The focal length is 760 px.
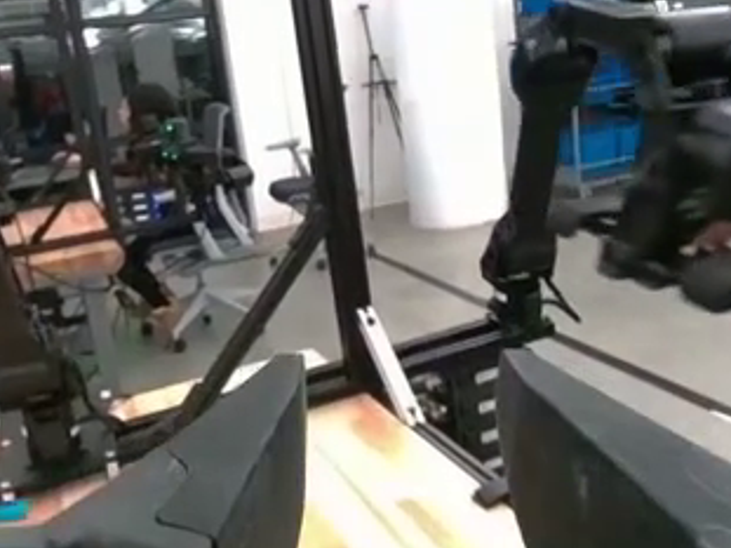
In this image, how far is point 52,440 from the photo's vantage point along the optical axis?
80.7 cm

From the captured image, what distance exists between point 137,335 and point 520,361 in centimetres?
335.5

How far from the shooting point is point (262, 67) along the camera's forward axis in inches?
185.32

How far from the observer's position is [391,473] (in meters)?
0.759

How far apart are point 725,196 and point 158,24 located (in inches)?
182.74

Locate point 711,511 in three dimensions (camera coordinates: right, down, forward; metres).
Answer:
(0.028, 0.020, 0.064)

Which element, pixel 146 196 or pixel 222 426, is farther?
pixel 146 196

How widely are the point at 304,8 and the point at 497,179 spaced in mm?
4170

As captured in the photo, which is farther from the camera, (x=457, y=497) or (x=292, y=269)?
(x=292, y=269)

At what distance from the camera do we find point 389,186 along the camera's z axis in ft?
16.913

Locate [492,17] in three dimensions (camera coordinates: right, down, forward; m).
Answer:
(0.777, -1.579, 4.676)

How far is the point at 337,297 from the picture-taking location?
91.1 centimetres

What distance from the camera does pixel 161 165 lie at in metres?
2.336

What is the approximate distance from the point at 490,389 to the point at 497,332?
2.96 inches

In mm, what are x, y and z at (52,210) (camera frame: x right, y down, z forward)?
(-1017, -206, 2430)

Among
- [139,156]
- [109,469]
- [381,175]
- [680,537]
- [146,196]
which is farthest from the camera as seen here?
[381,175]

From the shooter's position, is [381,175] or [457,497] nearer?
[457,497]

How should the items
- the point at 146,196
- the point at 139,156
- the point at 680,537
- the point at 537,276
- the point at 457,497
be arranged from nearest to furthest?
the point at 680,537 → the point at 457,497 → the point at 537,276 → the point at 139,156 → the point at 146,196

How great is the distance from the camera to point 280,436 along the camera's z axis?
0.080 meters

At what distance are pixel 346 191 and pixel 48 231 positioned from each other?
1679 millimetres

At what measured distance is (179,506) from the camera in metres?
0.063

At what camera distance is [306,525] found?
2.261 ft

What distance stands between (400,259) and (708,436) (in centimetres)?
221.8
